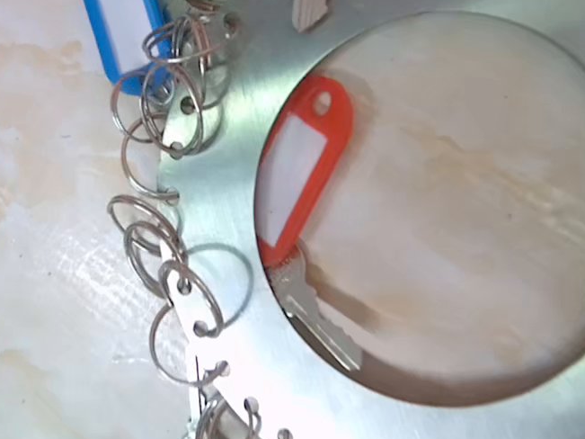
Question: Pulling a string tight with the blue tag at (125, 9) as the anchor and the red-tagged key at (316, 121) as the far end, which way does it stretch in the image, left or right?
Answer: right

Question: Suppose the blue tag at (125, 9) and the red-tagged key at (316, 121) switched positions. On which side of the blue tag at (125, 9) would the red-tagged key at (316, 121) then be, left or right?
Answer: left

